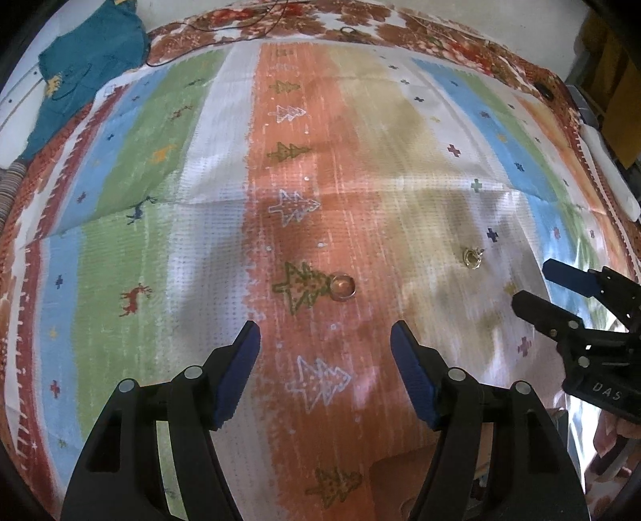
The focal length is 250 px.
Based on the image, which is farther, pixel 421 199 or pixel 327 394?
pixel 421 199

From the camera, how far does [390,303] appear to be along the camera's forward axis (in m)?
0.17

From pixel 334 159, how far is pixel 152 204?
17.5 cm

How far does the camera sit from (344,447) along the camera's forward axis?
0.428 feet

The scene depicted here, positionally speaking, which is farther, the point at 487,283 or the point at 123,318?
the point at 487,283

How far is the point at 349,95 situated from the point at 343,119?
0.06 metres

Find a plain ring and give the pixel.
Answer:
(343,285)

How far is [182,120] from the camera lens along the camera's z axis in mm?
227

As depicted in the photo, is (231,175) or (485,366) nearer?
(485,366)

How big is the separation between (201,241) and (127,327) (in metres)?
0.09

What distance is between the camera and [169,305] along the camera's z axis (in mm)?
154

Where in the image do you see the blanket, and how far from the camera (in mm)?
[119,209], 176 mm

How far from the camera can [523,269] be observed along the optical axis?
193 millimetres

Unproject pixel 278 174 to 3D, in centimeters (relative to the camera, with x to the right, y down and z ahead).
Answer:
(-4.1, -8.0, 20.6)

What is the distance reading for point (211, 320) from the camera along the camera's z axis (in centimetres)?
15.4

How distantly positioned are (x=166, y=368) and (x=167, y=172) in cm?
17.9

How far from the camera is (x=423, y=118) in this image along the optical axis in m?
0.26

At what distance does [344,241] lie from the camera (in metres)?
0.19

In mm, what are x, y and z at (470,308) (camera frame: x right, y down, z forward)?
(122, 36, 178)
